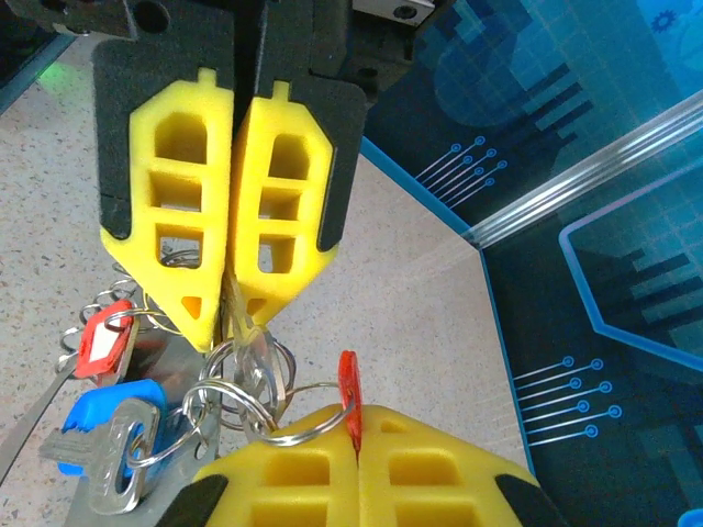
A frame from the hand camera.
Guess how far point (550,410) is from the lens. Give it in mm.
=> 670 millimeters.
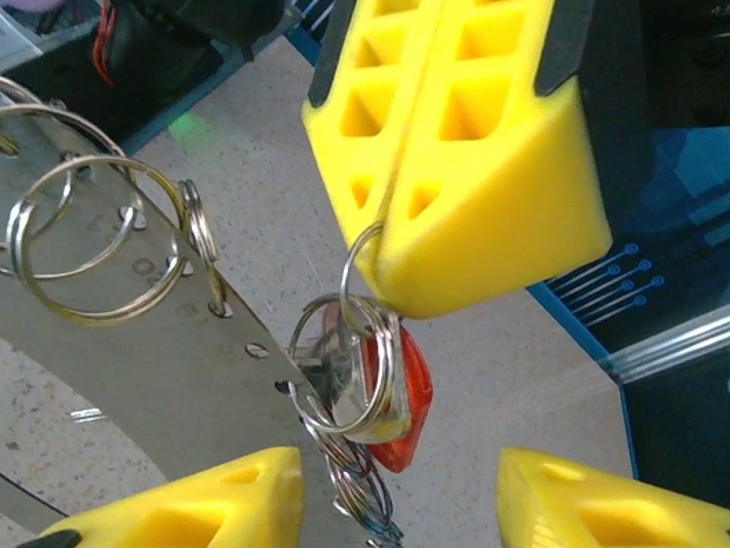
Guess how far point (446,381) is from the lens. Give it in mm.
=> 517 millimeters.
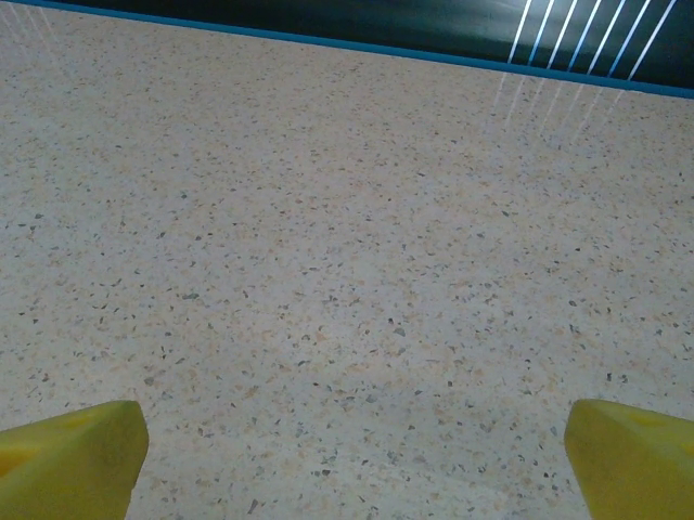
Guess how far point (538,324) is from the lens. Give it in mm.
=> 202 millimeters.
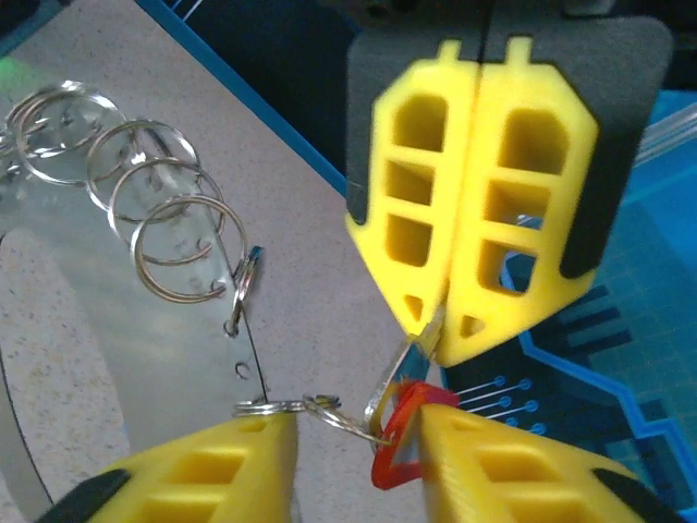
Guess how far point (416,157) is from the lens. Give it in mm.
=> 82 millimeters.
